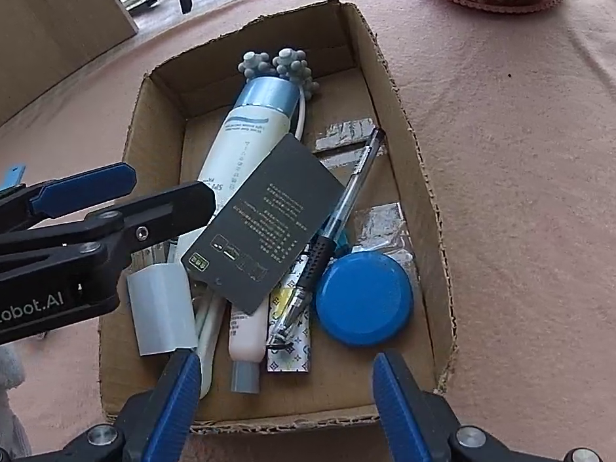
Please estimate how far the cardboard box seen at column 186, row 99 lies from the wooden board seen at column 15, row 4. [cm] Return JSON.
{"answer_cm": 36.6}
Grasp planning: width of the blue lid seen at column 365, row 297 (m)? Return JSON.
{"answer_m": 0.049}
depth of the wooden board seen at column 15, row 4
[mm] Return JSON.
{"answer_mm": 384}
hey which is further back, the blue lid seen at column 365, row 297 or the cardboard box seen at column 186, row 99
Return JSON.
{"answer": "cardboard box"}
